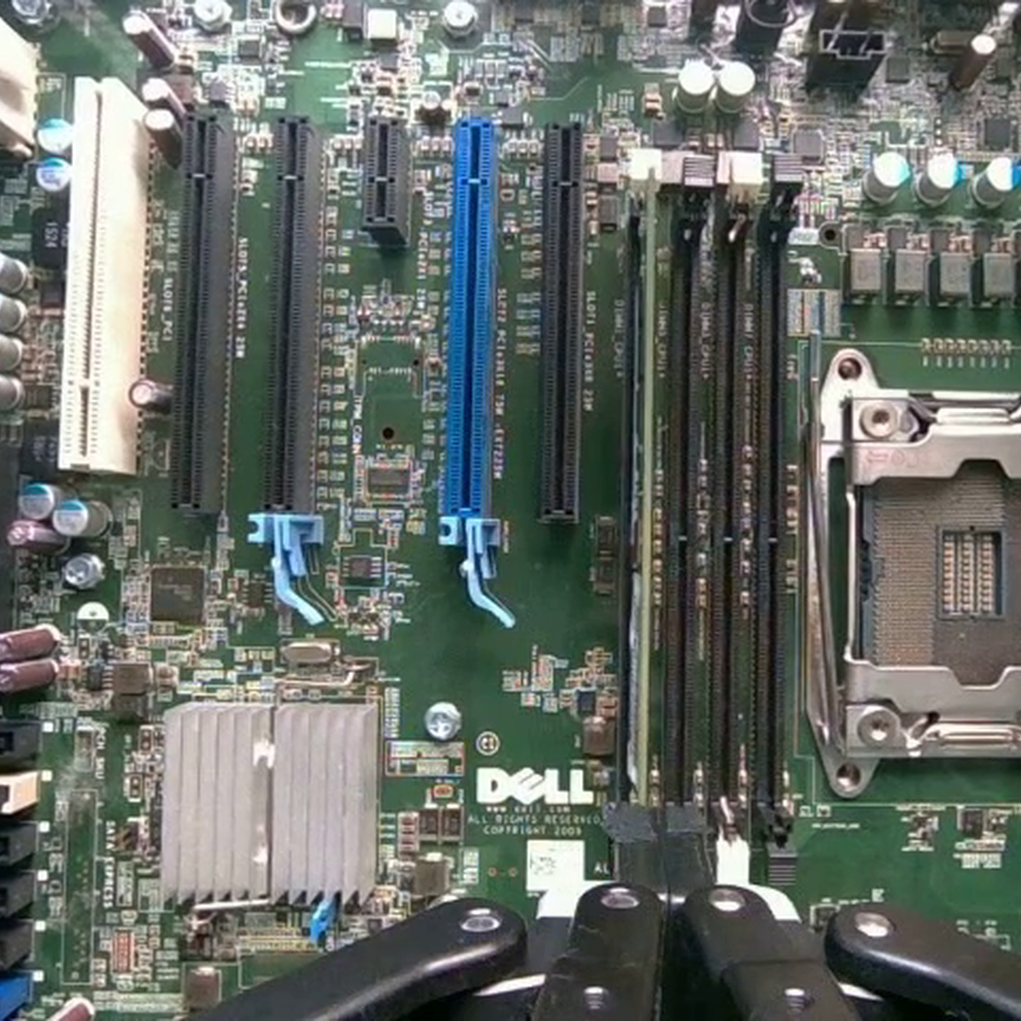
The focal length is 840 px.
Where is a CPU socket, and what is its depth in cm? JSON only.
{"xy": [973, 594], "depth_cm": 19.5}
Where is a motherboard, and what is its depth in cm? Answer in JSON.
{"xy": [515, 424], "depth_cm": 19.6}
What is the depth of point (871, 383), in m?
0.20
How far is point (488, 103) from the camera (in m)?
0.20
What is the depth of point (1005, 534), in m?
0.20
